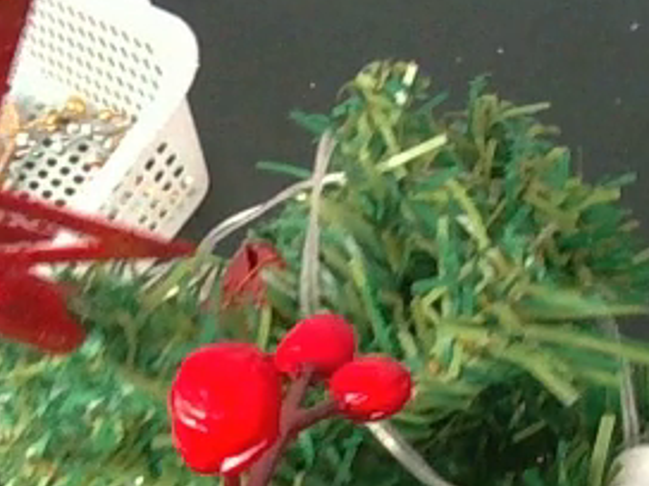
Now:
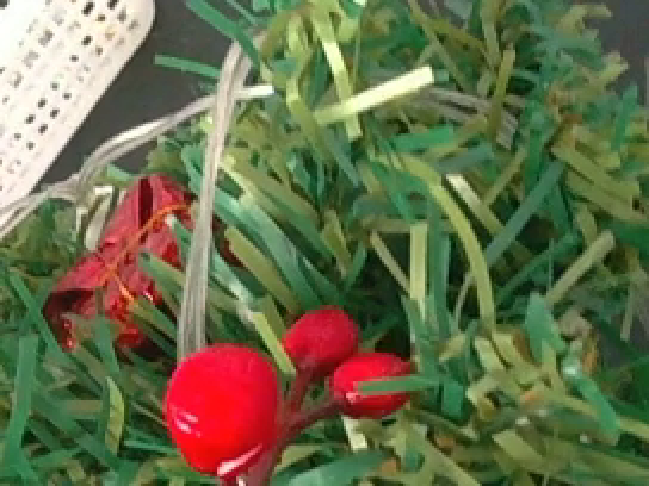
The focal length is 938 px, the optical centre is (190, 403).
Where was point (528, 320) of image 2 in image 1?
[504, 246]
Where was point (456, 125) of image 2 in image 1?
[459, 181]
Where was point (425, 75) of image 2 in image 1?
[439, 139]
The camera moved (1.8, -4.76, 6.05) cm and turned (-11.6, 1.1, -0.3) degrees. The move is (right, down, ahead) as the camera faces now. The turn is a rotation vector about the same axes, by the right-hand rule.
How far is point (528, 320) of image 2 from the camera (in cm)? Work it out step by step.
Same point in image 1: (504, 246)
Lens distortion: small
With the camera's turn undone = (504, 246) rotated by (11.6, -1.1, 0.3) degrees = (503, 44)
Disparity in y = 44 - 320 = -276 px
Pixels from centre = 44 - 403 = -359 px
Depth = (focal length · move down - pixels from centre · move ahead) / disparity = (938 · (-4.76) - (-359) · 6.05) / (-276) = (-4464.88 - (-2171.95)) / (-276) = -2292.93 / (-276) = 8.3 cm
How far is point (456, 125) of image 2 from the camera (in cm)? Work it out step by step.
Same point in image 1: (459, 181)
Lens distortion: small
With the camera's turn undone = (459, 181) rotated by (11.6, -1.1, 0.3) degrees = (460, -29)
Disparity in y = -29 - 125 = -154 px
Pixels from centre = -29 - 403 = -432 px
Depth = (focal length · move down - pixels from centre · move ahead) / disparity = (938 · (-4.76) - (-432) · 6.05) / (-154) = (-4464.88 - (-2613.6)) / (-154) = -1851.28 / (-154) = 12.0 cm
